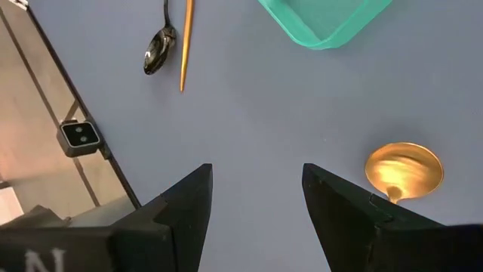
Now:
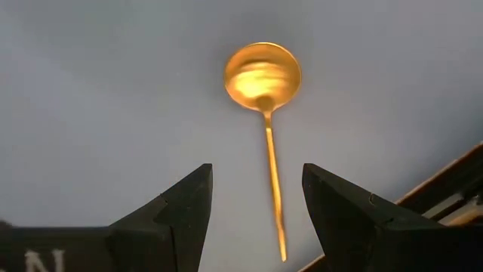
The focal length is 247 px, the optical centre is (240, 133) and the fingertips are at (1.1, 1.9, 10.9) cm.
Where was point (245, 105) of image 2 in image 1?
[377, 186]
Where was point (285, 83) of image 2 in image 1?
[423, 181]
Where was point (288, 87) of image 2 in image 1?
[424, 185]
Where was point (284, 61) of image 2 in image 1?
[430, 164]
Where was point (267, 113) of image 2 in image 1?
[394, 199]
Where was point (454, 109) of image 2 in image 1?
out of view
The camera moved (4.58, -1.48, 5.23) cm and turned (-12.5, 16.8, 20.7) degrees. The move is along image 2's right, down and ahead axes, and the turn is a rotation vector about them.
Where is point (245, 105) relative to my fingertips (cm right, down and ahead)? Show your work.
In image 1: (377, 186)
Lens distortion: small
With the camera's turn undone = (377, 186) rotated by (12.5, -16.8, -20.7) degrees = (294, 96)
Disparity in x = 294 - 245 = 49 px
Pixels from centre = 294 - 240 = 54 px
Depth = (focal length * move right - pixels from centre * move ahead) / disparity = (247 * 4.58 - 54 * 5.23) / 49 = (1131.26 - 282.42) / 49 = 848.84 / 49 = 17.3 cm
Right of the camera = (x - centre x) * depth / focal length = (245 - 240) * 17.3 / 247 = 0.4 cm
Down from the camera = (y - centre y) * depth / focal length = (105 - 133) * 17.3 / 247 = -2.0 cm
Offset = (right, down, depth) - fingertips = (0.4, -2.0, 17.3) - (1.1, 1.9, 10.9) = (-0.7, -3.9, 6.4) cm
If I closed now, would that point be between the fingertips? no
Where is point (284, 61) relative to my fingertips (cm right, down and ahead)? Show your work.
In image 1: (430, 164)
Lens distortion: too large to triangulate
Depth by eye ≈ 14.5 cm
Right of the camera = (x - centre x) * depth / focal length = (284 - 240) * 14.5 / 247 = 2.6 cm
Down from the camera = (y - centre y) * depth / focal length = (61 - 133) * 14.5 / 247 = -4.2 cm
Offset = (right, down, depth) - fingertips = (2.6, -4.2, 14.5) - (1.1, 1.9, 10.9) = (1.5, -6.1, 3.6) cm
If I closed now, would that point be between the fingertips? no
